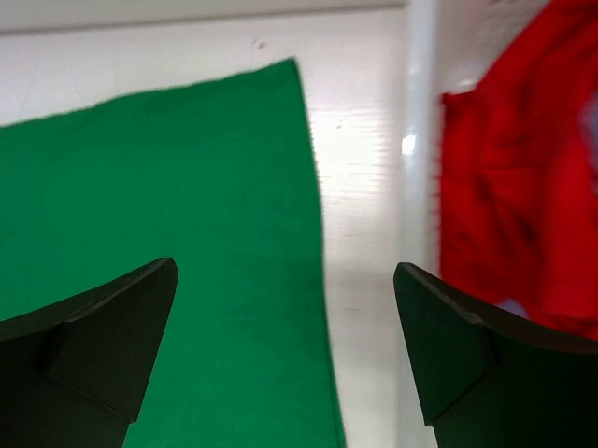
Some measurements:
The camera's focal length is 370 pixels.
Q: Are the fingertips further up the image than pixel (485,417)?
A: yes
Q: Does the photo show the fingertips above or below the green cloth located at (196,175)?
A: below
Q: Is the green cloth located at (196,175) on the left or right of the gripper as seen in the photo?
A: left
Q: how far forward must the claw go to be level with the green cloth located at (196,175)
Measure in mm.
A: 150 millimeters
